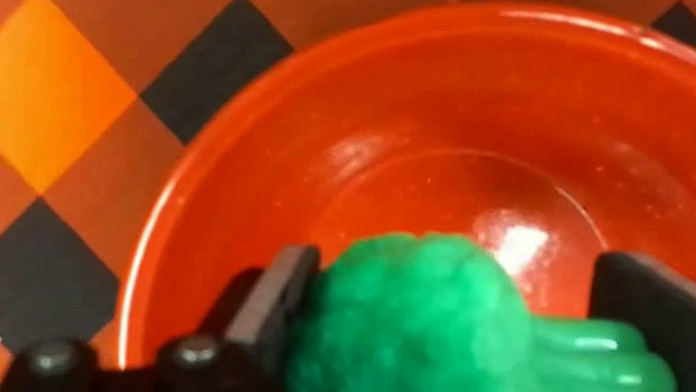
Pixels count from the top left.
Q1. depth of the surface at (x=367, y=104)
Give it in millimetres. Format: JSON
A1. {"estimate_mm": 212}

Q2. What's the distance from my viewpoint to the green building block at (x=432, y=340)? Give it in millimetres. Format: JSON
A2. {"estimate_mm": 125}

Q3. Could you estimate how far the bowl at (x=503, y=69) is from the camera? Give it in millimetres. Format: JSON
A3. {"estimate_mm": 200}

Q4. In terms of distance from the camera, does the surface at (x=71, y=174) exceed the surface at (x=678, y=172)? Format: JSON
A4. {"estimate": true}

